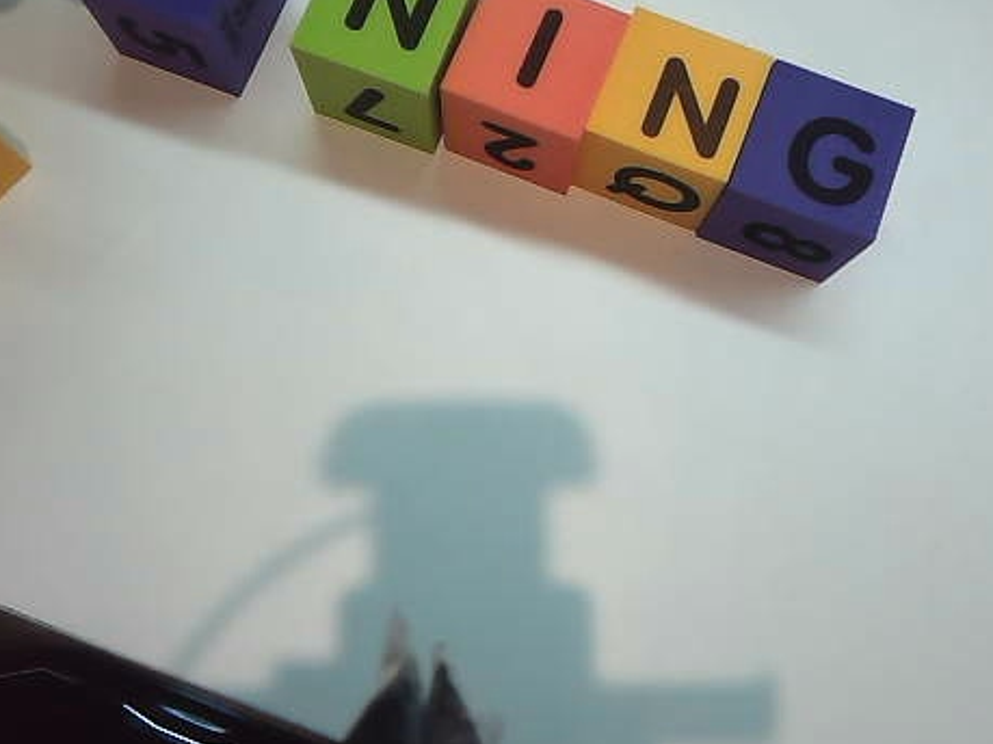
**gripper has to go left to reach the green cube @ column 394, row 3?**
yes

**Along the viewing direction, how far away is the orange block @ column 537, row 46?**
Somewhere near 336 mm.

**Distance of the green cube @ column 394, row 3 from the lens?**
About 337 mm.

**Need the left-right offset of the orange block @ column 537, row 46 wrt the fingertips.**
It's 11 mm to the right.

